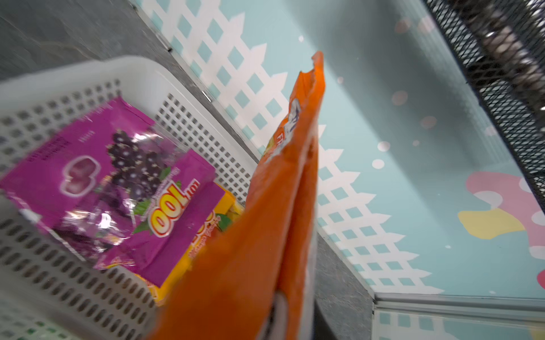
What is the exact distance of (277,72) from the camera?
14.72 inches

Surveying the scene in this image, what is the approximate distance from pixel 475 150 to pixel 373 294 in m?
0.475

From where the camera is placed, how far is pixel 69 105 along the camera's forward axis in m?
0.194

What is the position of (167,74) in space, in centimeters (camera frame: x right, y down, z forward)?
(-13.5, -11.4, 25.5)

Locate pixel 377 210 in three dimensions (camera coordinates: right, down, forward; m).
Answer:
(0.247, 0.096, 0.432)

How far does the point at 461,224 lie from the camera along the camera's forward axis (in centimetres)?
36.6

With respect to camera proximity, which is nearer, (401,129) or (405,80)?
(405,80)

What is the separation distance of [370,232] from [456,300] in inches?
9.41

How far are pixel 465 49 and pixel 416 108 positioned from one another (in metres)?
0.180

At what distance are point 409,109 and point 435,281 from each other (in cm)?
41.8

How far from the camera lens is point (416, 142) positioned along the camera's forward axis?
0.331 meters

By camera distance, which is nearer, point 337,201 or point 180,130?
point 180,130

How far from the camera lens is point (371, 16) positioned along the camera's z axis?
276mm

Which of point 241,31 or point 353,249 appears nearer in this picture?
point 241,31

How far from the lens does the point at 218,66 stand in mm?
422

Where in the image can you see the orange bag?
(265, 235)

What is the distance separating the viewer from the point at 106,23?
0.336m

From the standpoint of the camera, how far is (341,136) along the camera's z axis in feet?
1.255
